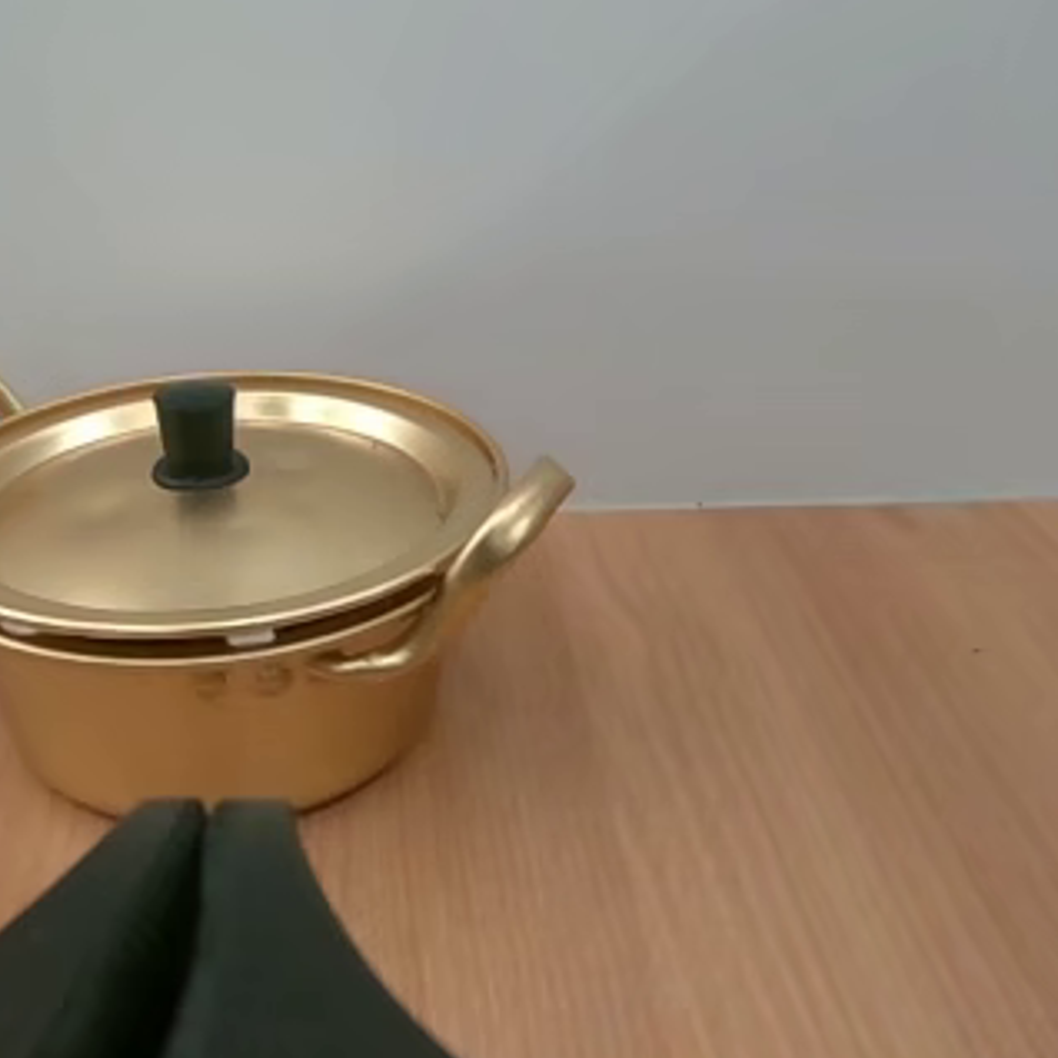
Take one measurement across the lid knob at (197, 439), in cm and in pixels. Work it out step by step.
Actual span ≈ 2.9 cm
Opposite edges: (193, 385), (202, 488)
Span in pixels = √((202 - 193)² + (488 - 385)²) = 103 px
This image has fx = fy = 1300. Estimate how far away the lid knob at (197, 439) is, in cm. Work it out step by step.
Distance from the camera = focal length × actual span / span in pixels = 1300 × 2.9 / 103 = 36.6 cm
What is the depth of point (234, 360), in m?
0.48
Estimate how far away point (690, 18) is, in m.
0.42
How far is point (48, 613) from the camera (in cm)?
30.5
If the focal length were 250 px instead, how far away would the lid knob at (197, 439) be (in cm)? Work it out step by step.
Distance from the camera = focal length × actual span / span in pixels = 250 × 2.9 / 103 = 7.0 cm
